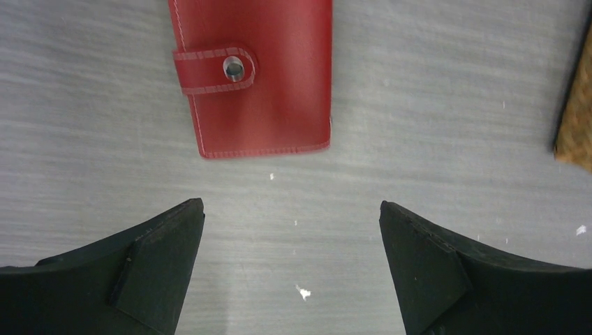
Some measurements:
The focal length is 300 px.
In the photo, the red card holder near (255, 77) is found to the left of the gripper.
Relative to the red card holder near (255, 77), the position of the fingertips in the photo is lower.
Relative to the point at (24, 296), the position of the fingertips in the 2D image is higher.
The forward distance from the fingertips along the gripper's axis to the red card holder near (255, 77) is 5 centimetres.
